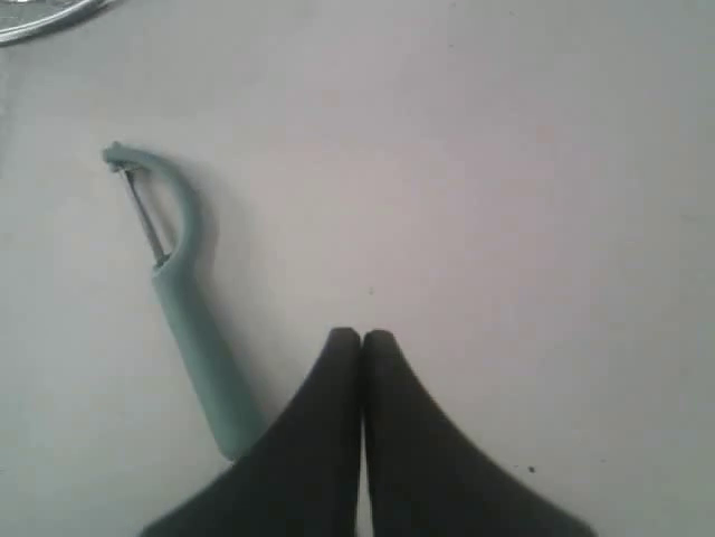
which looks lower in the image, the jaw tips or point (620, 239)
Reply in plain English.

The jaw tips are lower in the image.

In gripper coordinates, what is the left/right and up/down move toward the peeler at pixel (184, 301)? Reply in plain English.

The gripper should go 80mm to the left and 42mm down.

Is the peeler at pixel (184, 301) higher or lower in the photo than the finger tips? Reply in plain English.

In the photo, the peeler at pixel (184, 301) appears higher than the finger tips.

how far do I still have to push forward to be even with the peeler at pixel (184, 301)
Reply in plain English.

134mm or so.

